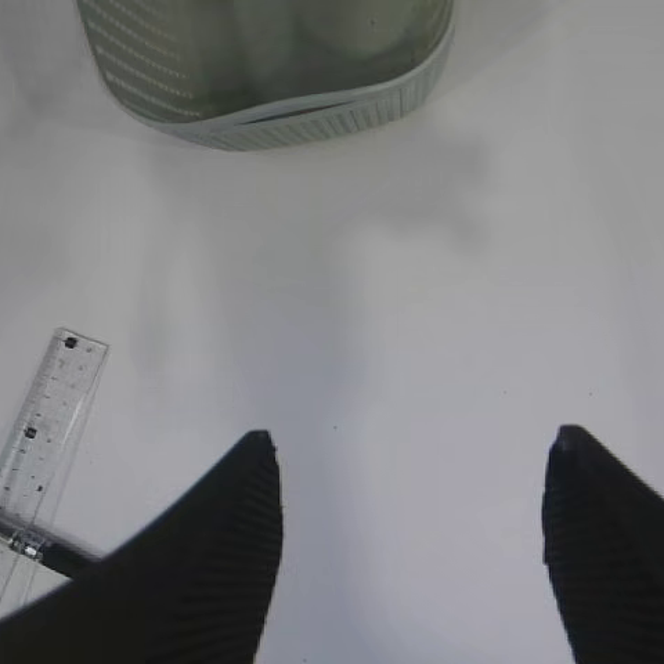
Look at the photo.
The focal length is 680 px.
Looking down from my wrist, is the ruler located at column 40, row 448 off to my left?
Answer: Yes.
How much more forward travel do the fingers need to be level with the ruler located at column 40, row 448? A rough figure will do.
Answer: Approximately 20 centimetres.
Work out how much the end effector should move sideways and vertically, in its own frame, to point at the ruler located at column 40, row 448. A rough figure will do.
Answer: 19 centimetres left, 15 centimetres down.
